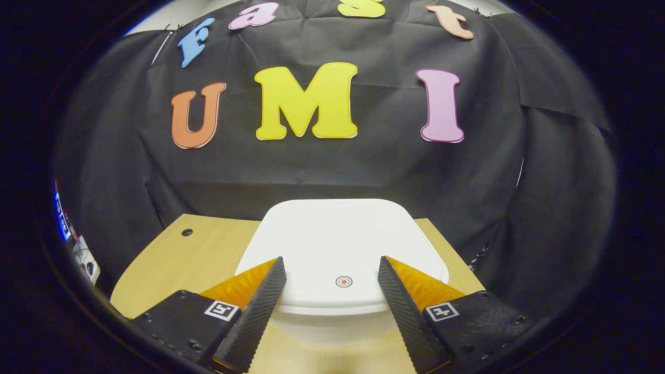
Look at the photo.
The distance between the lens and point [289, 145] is 62.3 cm.
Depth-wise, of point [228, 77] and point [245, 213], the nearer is point [228, 77].
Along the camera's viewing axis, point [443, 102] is 49.2 cm out.
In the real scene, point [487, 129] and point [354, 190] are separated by 60.2 cm, point to point.
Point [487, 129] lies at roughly 50.6 cm from the camera.
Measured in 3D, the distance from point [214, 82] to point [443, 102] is 85.7 cm.
